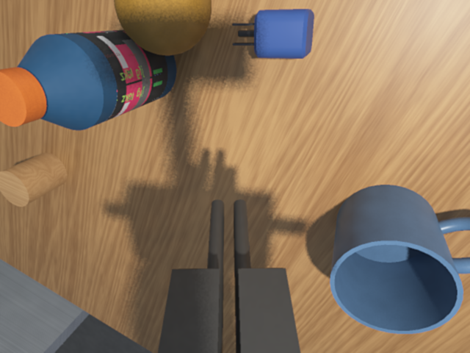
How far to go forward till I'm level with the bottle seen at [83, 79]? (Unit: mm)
The bottle seen at [83, 79]: 78 mm.
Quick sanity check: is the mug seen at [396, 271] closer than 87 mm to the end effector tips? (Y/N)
N
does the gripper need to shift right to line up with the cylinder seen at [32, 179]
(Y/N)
N
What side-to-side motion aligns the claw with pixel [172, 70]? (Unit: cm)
4.8 cm left.
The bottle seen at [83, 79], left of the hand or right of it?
The answer is left.
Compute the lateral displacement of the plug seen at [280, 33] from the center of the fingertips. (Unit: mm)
34 mm right, approximately.
